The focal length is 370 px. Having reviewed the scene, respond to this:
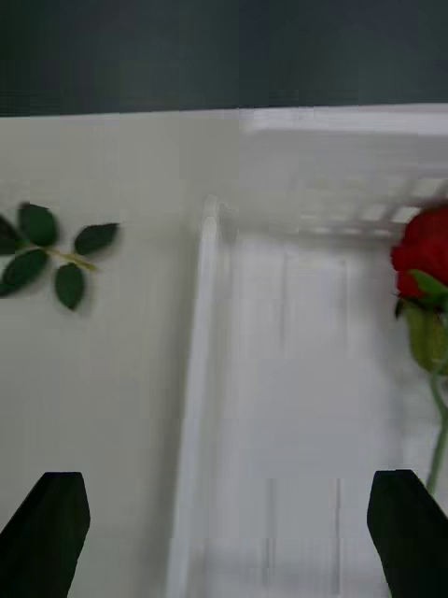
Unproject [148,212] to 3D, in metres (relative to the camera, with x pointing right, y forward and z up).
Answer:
(-0.066, 0.344, 0.082)

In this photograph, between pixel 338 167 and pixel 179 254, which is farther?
pixel 179 254

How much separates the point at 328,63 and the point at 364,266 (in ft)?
0.676

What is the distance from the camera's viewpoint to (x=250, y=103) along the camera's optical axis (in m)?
0.369

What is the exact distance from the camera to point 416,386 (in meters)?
0.284

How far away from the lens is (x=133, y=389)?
0.312 meters

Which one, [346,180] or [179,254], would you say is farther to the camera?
[179,254]

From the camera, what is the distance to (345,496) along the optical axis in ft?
0.896

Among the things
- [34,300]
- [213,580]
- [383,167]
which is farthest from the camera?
[34,300]

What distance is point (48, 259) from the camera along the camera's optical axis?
339 millimetres

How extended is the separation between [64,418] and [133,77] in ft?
1.088

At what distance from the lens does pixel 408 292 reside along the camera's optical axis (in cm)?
27.0

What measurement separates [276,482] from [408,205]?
0.231 meters

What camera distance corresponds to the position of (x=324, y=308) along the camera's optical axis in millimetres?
304

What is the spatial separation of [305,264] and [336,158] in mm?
98

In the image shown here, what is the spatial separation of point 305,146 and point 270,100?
0.566 feet

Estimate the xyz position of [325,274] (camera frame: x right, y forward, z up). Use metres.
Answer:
(0.089, 0.310, 0.022)

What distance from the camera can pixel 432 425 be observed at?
0.278 m

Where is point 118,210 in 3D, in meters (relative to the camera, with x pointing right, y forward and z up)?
(-0.096, 0.347, 0.085)

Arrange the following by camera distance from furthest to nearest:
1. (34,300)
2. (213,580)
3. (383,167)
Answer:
(34,300) > (213,580) > (383,167)

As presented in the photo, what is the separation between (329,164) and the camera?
0.796ft

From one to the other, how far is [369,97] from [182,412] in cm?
34.5
